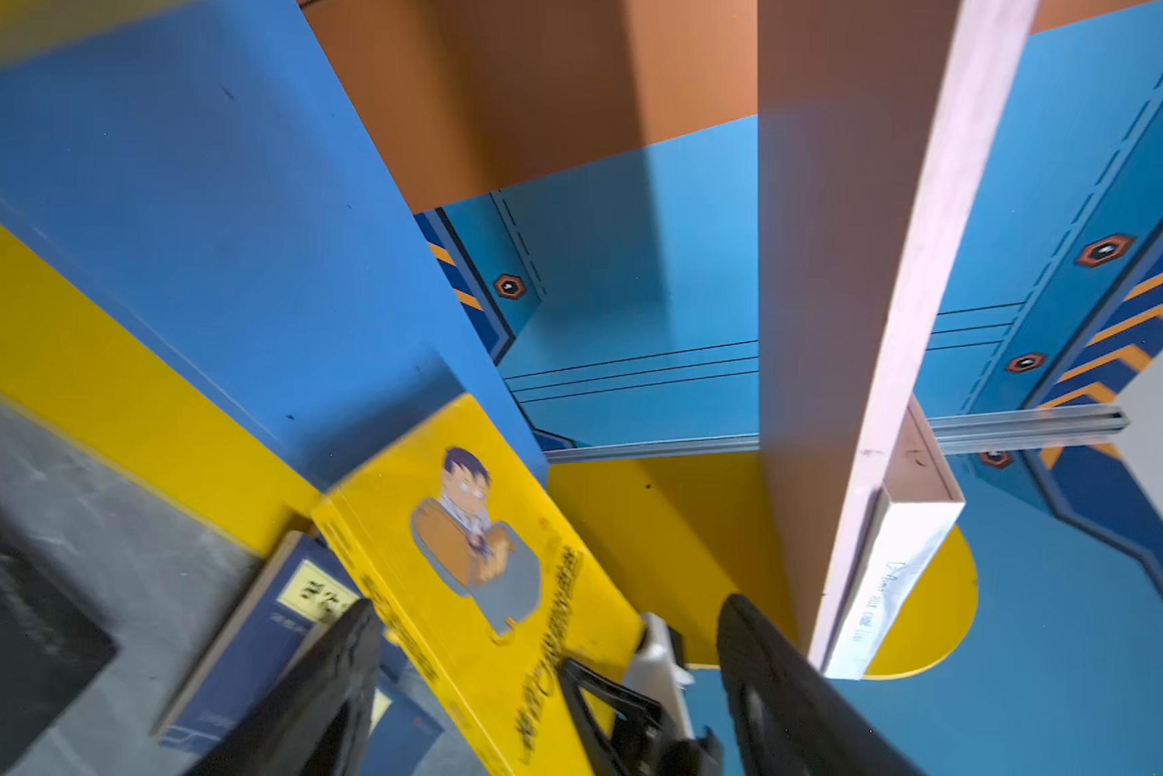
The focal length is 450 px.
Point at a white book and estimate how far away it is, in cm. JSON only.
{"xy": [920, 496], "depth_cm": 18.1}
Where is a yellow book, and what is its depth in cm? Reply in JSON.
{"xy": [489, 588], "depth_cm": 26.3}
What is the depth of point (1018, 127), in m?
0.42
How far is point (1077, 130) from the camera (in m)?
0.42
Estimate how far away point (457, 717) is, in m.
0.22
